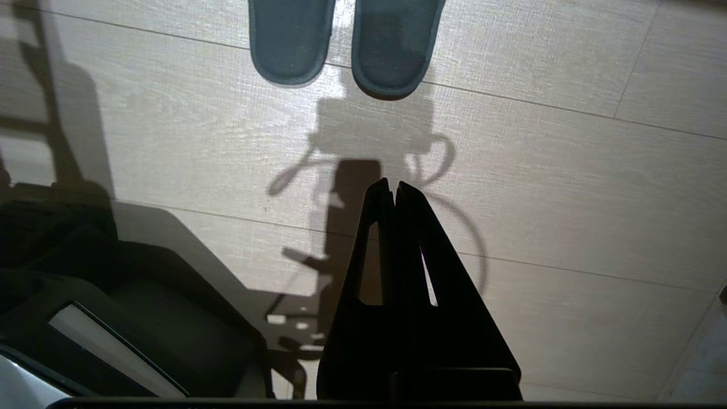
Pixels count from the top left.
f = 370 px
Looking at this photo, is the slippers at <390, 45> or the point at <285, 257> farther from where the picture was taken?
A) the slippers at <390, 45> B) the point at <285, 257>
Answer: B
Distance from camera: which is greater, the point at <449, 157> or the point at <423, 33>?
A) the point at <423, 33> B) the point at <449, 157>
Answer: B
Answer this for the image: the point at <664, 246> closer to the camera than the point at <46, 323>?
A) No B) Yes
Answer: A
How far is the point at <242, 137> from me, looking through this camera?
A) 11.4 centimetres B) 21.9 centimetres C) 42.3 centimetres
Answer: C
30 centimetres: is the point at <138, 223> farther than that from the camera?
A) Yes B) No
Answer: A
